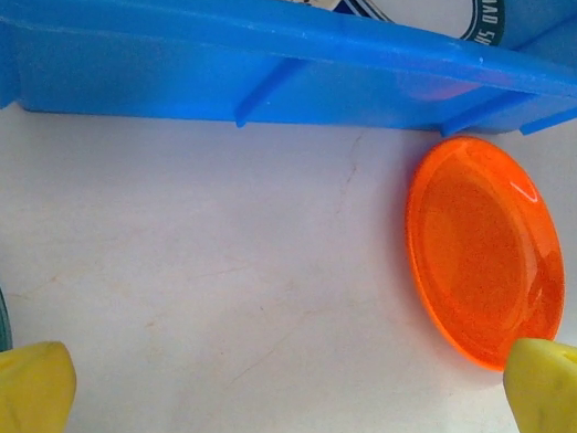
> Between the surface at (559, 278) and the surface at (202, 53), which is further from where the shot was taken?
the surface at (559, 278)
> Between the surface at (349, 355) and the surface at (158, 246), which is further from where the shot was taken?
the surface at (349, 355)
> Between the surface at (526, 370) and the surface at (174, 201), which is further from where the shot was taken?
the surface at (174, 201)
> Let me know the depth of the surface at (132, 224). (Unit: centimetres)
18.6 cm
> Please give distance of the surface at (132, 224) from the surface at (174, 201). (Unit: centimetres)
2.2 cm
